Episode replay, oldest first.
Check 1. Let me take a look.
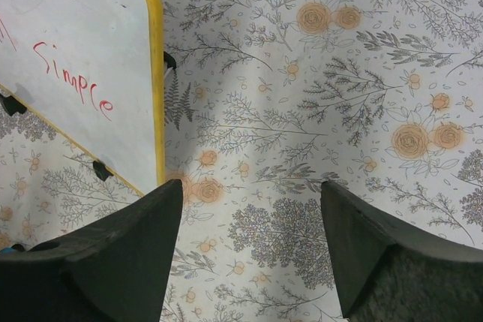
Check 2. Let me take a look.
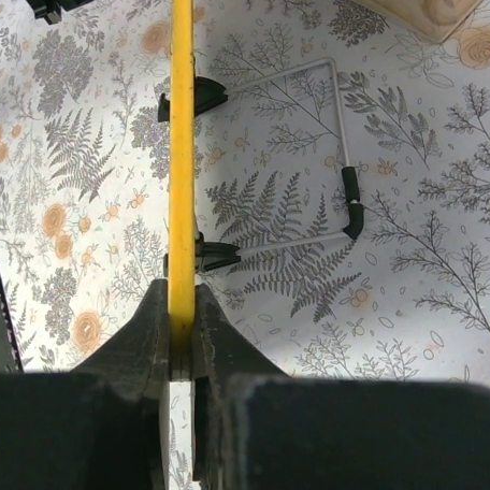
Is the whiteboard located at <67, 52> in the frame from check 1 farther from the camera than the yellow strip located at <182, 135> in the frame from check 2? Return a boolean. true
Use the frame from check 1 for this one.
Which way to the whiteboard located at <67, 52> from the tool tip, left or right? left
